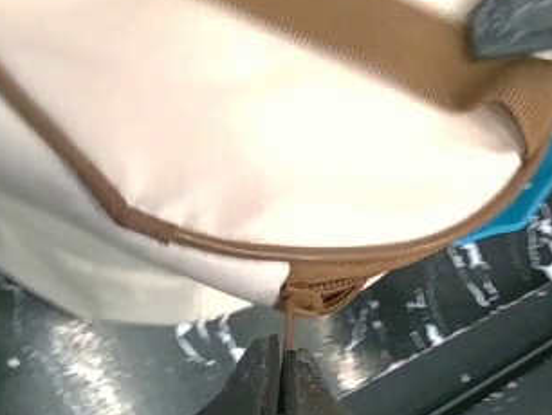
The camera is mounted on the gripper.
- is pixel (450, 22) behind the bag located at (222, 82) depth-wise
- Yep
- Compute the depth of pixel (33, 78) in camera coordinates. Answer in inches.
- Approximately 5.9 in.
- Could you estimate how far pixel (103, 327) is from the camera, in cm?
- 31.2 cm from the camera.
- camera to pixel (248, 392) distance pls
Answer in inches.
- I'd say 4.2 in.
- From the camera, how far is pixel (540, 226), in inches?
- About 17.4 in from the camera.
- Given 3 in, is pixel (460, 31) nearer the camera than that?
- Nope
